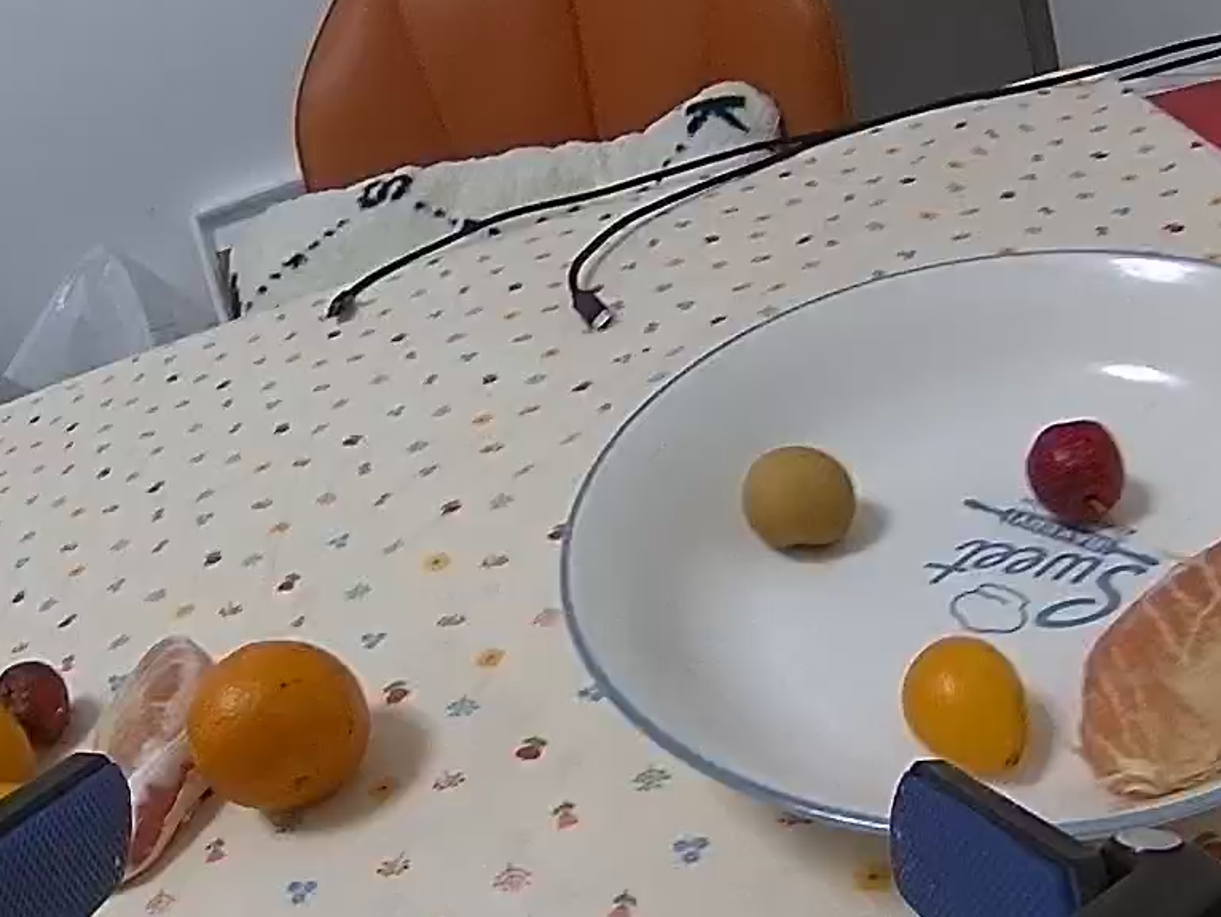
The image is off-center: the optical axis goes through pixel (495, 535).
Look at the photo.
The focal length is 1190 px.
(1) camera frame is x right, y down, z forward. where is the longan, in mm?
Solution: (69, 4, 279)
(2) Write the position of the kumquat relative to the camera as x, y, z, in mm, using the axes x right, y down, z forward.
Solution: (86, 41, 211)
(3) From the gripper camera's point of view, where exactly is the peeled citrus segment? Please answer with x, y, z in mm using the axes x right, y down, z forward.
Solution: (132, 34, 191)
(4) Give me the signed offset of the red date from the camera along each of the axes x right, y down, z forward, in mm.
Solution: (132, -3, 252)
